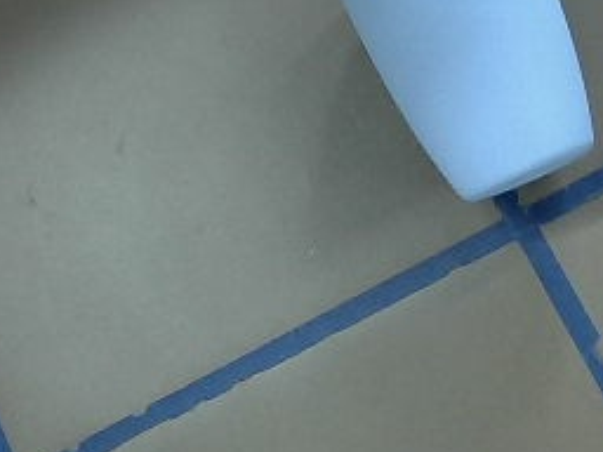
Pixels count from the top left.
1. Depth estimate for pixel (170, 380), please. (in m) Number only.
0.457
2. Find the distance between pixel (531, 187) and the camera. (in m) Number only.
0.428
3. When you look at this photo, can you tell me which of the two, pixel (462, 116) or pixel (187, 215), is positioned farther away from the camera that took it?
pixel (187, 215)
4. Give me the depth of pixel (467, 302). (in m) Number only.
0.430
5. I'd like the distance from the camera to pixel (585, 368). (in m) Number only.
0.416
